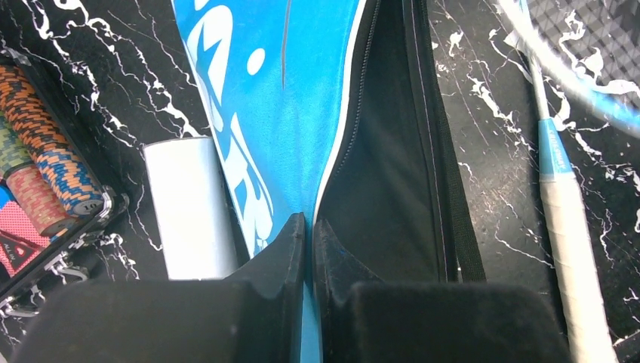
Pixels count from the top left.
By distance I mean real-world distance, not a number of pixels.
A straight line from the point at x=471, y=206 to the point at x=134, y=40 would be 38 centimeters long.
The vector from the point at x=535, y=230 to the point at x=545, y=138 has a length of 8 centimeters.
From where the picture was taken, the point at x=134, y=40 is about 34 centimeters away.
